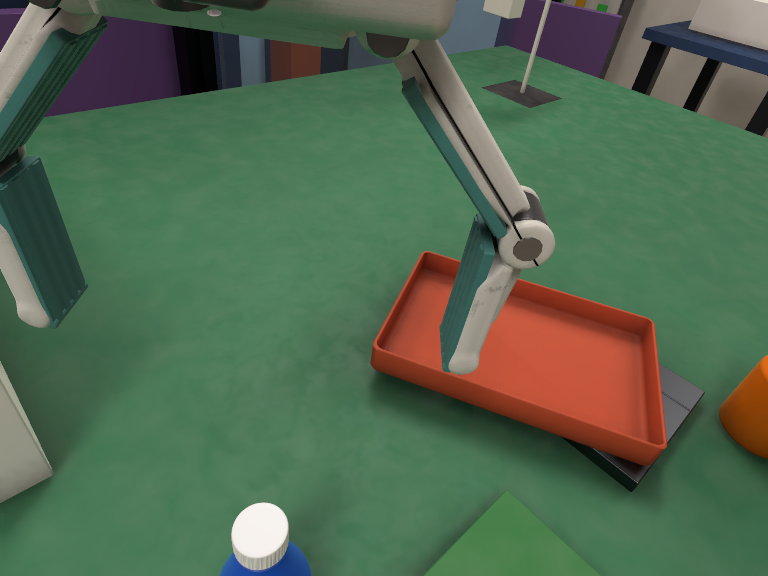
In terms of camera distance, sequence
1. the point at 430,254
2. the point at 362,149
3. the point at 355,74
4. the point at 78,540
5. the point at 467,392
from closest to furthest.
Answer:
1. the point at 78,540
2. the point at 467,392
3. the point at 430,254
4. the point at 362,149
5. the point at 355,74

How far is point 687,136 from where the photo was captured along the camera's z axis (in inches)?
51.38

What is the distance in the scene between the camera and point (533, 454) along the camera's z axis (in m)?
0.51

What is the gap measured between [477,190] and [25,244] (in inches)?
5.73

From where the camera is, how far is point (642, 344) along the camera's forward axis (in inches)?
24.49

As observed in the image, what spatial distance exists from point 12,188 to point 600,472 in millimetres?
529

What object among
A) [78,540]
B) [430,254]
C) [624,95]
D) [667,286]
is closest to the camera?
[78,540]

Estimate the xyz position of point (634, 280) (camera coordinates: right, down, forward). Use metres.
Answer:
(0.384, -0.012, 0.774)

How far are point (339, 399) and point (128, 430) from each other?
0.20 meters

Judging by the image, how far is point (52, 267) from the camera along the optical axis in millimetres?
179

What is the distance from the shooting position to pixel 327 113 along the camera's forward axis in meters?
1.14

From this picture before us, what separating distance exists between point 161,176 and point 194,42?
0.55 meters

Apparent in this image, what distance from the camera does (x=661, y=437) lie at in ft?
1.59

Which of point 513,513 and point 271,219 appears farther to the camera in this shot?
point 271,219

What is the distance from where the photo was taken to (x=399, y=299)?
593mm

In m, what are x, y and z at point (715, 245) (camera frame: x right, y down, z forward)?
(0.583, -0.075, 0.887)

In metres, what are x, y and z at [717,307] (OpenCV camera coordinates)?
(0.493, 0.029, 0.746)

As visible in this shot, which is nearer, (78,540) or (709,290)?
(78,540)

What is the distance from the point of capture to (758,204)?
3.407ft

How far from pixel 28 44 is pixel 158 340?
0.49 meters

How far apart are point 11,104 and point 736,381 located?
2.466 ft

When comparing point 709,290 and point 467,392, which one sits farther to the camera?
point 709,290

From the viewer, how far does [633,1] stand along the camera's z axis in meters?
3.72
